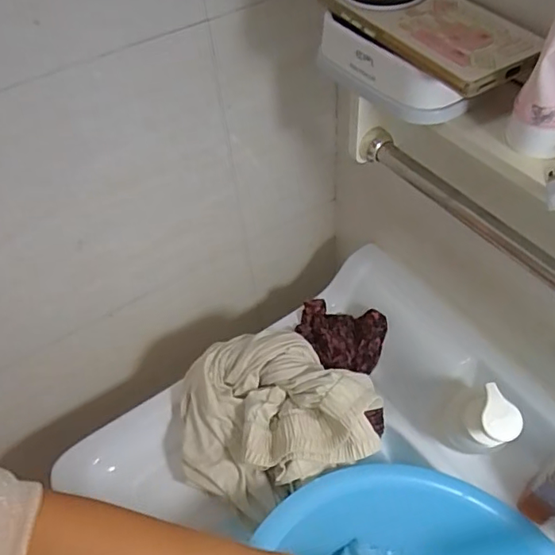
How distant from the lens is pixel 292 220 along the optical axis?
727 millimetres

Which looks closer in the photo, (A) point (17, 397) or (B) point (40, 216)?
(B) point (40, 216)

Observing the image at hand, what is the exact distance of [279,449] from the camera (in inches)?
21.26

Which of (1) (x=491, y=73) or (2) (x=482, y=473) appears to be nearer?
(1) (x=491, y=73)

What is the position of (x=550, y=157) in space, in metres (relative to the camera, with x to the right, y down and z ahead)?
(0.173, -0.076, 0.327)

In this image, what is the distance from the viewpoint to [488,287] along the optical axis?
0.59 meters

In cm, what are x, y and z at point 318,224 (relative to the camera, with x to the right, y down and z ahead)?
(6.1, -7.7, 76.6)

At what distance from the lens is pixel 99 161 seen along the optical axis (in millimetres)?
526

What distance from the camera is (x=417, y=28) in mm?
353

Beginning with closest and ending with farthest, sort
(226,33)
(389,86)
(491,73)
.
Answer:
(491,73), (389,86), (226,33)

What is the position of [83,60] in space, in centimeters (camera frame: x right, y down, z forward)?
(-16.2, -18.2, 44.6)

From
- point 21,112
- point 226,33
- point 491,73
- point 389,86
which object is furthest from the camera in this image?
point 226,33

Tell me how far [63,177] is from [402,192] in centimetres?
42.4

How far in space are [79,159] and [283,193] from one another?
26.4cm

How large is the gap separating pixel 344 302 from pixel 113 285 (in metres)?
0.29

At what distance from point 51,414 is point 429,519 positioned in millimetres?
489

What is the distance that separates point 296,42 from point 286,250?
30.0 centimetres

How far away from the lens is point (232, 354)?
23.84 inches

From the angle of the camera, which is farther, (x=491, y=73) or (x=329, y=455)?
(x=329, y=455)

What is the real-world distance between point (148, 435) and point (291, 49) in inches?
18.41

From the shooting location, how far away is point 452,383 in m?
0.60

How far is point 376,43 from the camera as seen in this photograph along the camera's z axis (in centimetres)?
35.9

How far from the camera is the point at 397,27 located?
354 mm
